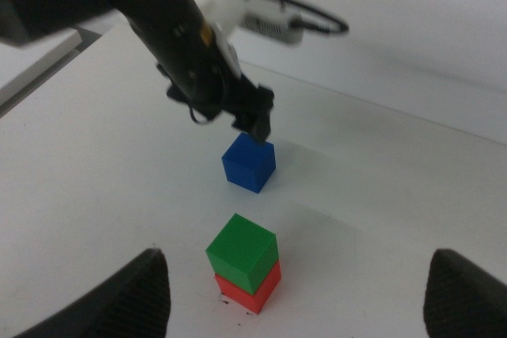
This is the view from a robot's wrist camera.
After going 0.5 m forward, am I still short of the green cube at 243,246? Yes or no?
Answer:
no
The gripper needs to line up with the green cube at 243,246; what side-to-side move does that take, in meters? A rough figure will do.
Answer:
Best guess: 0.04 m left.
